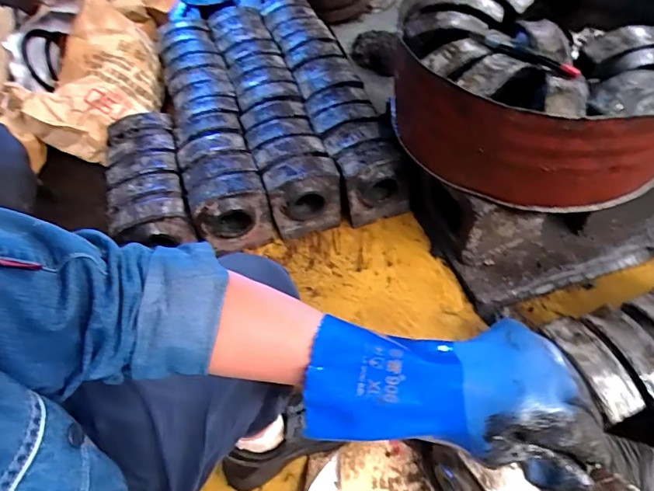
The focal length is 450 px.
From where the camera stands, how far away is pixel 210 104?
1.122 meters

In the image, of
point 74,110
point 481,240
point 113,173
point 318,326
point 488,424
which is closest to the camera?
point 488,424

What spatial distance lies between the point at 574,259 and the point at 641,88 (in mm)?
374

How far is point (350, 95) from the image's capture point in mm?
1084

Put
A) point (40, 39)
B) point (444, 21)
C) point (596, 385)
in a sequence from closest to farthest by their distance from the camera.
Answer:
point (596, 385) → point (444, 21) → point (40, 39)

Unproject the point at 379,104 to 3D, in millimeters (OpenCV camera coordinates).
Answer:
(139, -374, 1183)

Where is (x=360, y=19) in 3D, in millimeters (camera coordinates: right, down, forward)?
(126, -842, 1657)

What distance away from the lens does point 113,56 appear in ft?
4.038

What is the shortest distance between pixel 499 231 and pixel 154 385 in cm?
69.3

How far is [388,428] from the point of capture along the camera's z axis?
1.014ft

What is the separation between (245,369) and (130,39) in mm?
1240

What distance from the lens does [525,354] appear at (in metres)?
0.305

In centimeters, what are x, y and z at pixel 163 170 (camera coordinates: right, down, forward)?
(-36.4, -16.7, 99.1)

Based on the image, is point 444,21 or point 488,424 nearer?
point 488,424

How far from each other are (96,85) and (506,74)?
40.81 inches

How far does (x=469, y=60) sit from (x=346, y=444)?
658mm

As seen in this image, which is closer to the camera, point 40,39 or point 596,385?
point 596,385

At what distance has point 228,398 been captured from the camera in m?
0.427

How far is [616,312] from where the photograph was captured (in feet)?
2.219

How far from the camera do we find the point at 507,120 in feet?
2.138

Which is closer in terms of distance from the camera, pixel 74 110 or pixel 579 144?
pixel 579 144

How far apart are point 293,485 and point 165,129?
0.839m

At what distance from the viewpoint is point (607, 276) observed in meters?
0.892
